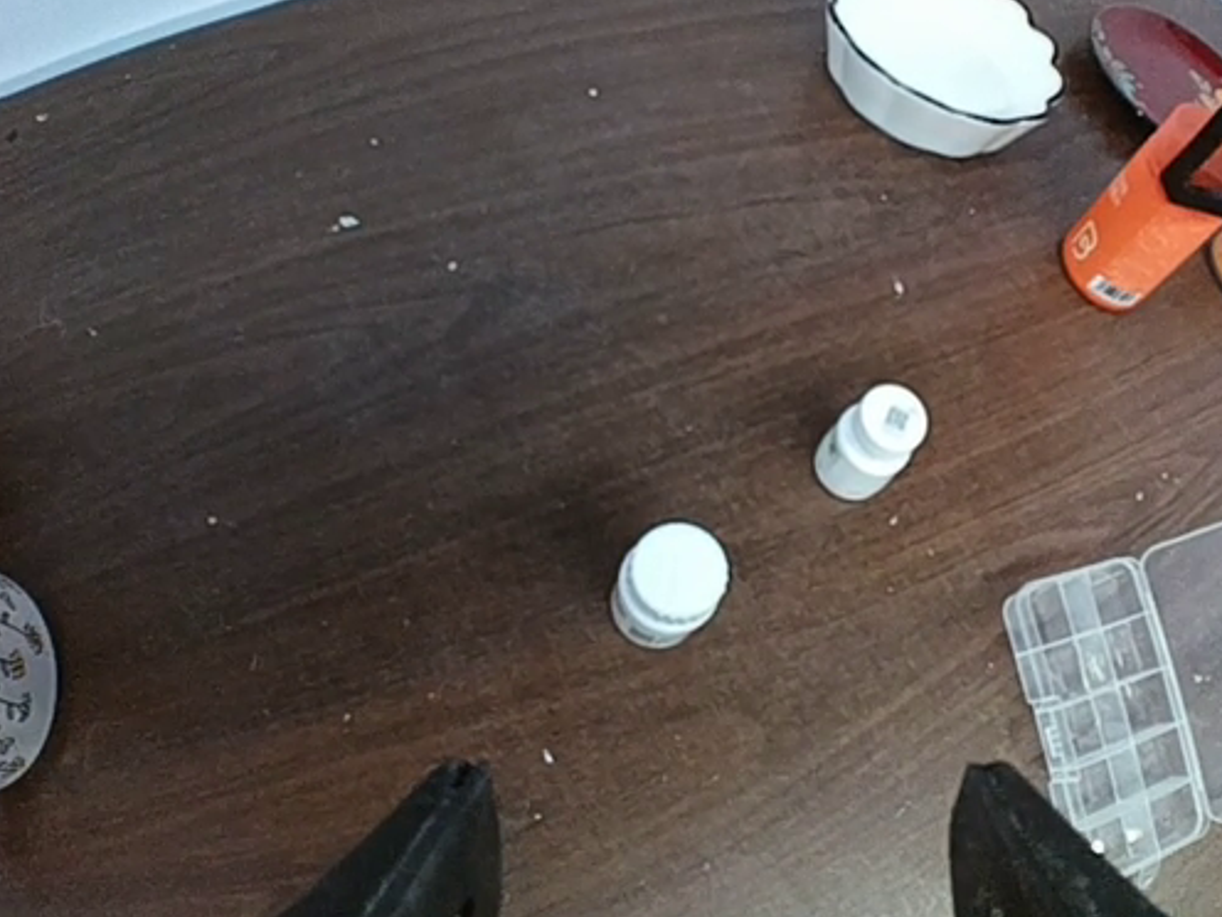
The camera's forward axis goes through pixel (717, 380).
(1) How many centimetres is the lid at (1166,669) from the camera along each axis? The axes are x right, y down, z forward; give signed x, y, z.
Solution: (19.1, 12.3, 30.5)
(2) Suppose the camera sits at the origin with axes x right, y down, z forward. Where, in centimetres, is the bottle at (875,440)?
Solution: (5.4, 2.0, 28.3)
